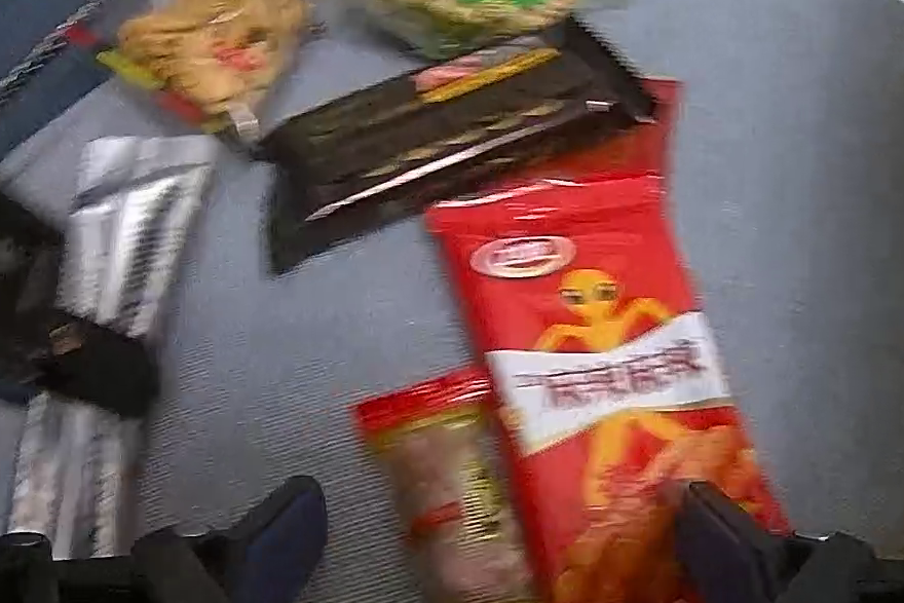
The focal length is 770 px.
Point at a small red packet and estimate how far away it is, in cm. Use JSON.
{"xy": [458, 520], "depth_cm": 16.0}
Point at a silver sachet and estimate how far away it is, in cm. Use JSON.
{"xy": [140, 232], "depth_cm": 18.8}
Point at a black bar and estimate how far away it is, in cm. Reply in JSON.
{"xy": [448, 140], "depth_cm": 20.9}
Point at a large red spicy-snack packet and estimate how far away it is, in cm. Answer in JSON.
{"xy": [612, 386], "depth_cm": 17.5}
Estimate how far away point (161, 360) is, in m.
0.187
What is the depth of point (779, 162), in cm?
23.6
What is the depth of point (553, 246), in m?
0.199
